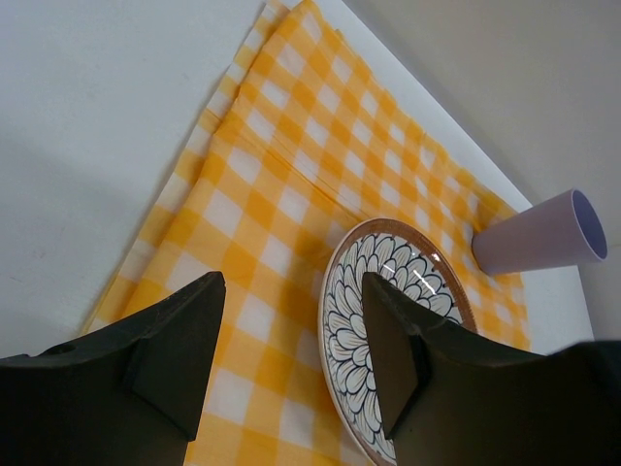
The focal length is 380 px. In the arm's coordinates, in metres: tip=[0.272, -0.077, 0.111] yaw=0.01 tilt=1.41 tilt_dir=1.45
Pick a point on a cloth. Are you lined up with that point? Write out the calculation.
Cloth: at (315, 154)
Spot straight below the gripper: (190, 329)
Error right in the image: about 0.090 m
Error up in the image: about 0.170 m
Image right, in the arm's axes = (cos(yaw), sin(yaw)) = (cos(0.01), sin(0.01)) = (1.000, 0.010)
Image up, in the arm's axes = (-sin(yaw), cos(yaw)) = (-0.010, 1.000)
Move = error right * image right + error up * image up = 0.090 * (1.000, 0.010) + 0.170 * (-0.010, 1.000) = (0.088, 0.171) m
Goal = tip + move = (0.272, -0.077) + (0.088, 0.171) = (0.360, 0.094) m
Length of the move = sqrt(0.088^2 + 0.171^2) = 0.192 m
Lined up (within 0.02 m)? 0.192 >= 0.02, so no
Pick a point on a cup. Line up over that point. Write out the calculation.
Cup: at (559, 232)
Spot straight below the gripper: (190, 329)
Error right in the image: about 0.355 m
Error up in the image: about 0.138 m
Image right, in the arm's axes = (cos(yaw), sin(yaw)) = (cos(0.01), sin(0.01)) = (1.000, 0.010)
Image up, in the arm's axes = (-sin(yaw), cos(yaw)) = (-0.010, 1.000)
Move = error right * image right + error up * image up = 0.355 * (1.000, 0.010) + 0.138 * (-0.010, 1.000) = (0.354, 0.142) m
Goal = tip + move = (0.272, -0.077) + (0.354, 0.142) = (0.626, 0.065) m
Length of the move = sqrt(0.354^2 + 0.142^2) = 0.381 m
Lined up to begin with (within 0.02 m)? 0.381 >= 0.02, so no
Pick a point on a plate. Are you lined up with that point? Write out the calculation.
Plate: at (384, 247)
Spot straight below the gripper: (190, 329)
Error right in the image: about 0.161 m
Error up in the image: about 0.095 m
Image right, in the arm's axes = (cos(yaw), sin(yaw)) = (cos(0.01), sin(0.01)) = (1.000, 0.010)
Image up, in the arm's axes = (-sin(yaw), cos(yaw)) = (-0.010, 1.000)
Move = error right * image right + error up * image up = 0.161 * (1.000, 0.010) + 0.095 * (-0.010, 1.000) = (0.160, 0.097) m
Goal = tip + move = (0.272, -0.077) + (0.160, 0.097) = (0.432, 0.020) m
Length of the move = sqrt(0.160^2 + 0.097^2) = 0.187 m
Lined up (within 0.02 m)? 0.187 >= 0.02, so no
